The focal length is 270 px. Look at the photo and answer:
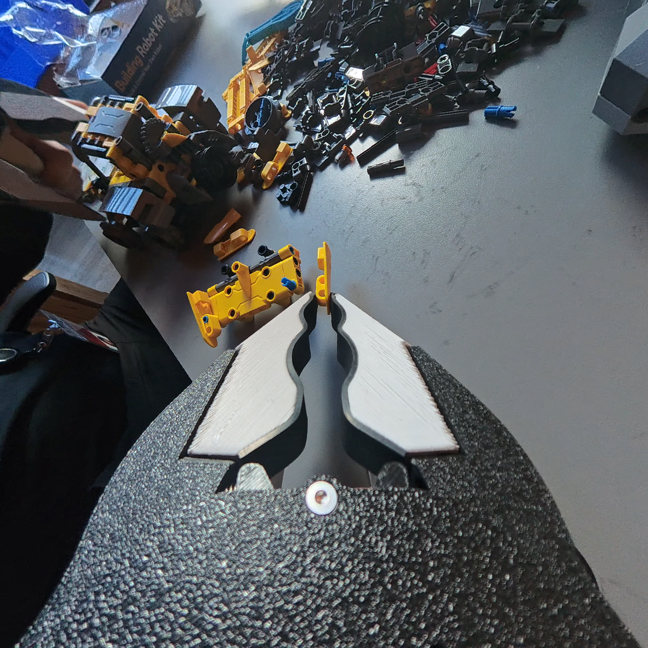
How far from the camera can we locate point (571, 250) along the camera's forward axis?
117 millimetres

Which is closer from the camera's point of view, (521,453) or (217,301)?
(521,453)

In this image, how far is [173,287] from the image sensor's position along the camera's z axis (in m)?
0.250

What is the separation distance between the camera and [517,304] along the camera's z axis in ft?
0.395

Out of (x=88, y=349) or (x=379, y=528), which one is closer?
(x=379, y=528)

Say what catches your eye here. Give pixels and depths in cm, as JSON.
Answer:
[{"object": "yellow brick subassembly", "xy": [252, 291], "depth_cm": 17.2}, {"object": "lone blue pin", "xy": [500, 112], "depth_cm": 15.0}, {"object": "dark box", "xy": [140, 52], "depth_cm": 44.9}, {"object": "grey block", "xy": [624, 80], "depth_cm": 10.3}]

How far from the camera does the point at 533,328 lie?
4.53 inches

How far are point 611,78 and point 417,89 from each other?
10.3 cm

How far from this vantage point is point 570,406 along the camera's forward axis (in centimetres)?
10.2

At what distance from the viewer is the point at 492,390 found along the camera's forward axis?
11.5 centimetres

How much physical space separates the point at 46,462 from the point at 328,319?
0.337 metres

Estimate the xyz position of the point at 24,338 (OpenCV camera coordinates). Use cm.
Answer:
(-37.4, 1.8, 34.0)

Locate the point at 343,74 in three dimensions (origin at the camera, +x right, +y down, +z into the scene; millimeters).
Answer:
(15, -197, 214)

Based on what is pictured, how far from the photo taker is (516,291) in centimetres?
12.2

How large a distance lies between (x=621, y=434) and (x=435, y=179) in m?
0.145

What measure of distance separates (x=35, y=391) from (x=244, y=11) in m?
0.571

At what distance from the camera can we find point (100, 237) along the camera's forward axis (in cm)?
37.1

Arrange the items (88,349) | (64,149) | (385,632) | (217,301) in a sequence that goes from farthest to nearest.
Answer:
(88,349) > (64,149) > (217,301) > (385,632)
